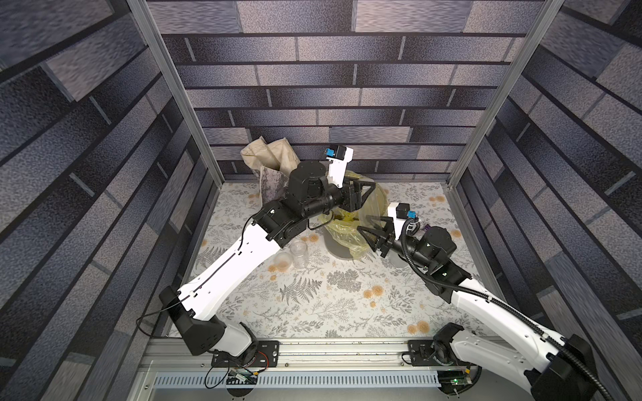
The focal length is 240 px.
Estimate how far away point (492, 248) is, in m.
0.977
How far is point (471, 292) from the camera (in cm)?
50.9
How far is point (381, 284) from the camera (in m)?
0.903
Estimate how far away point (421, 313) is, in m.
0.834
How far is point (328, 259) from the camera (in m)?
0.963
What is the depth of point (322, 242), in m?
1.001
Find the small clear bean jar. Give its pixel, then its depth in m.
(301, 259), 0.939 m
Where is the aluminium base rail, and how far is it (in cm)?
(447, 348), 65.5 cm
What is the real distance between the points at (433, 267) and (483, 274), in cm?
53.6
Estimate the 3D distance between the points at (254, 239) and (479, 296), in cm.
47.8
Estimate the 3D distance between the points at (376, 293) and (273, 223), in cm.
58.4
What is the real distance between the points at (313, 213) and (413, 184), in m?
0.871
